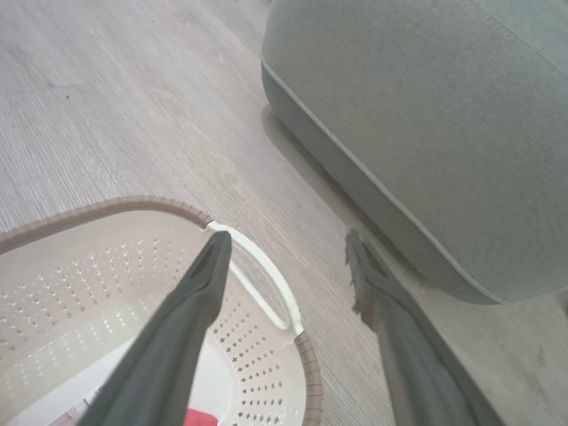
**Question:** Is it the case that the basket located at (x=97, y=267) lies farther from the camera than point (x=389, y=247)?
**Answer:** No.

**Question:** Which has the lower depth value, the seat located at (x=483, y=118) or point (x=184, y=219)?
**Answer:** Point (x=184, y=219).

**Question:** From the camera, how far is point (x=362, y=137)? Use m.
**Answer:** 0.404 metres.

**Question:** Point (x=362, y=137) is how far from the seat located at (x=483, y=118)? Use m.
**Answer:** 0.148 metres.

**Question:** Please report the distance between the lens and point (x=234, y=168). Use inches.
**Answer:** 20.3 inches.

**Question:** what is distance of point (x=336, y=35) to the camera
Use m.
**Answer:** 0.374 metres.

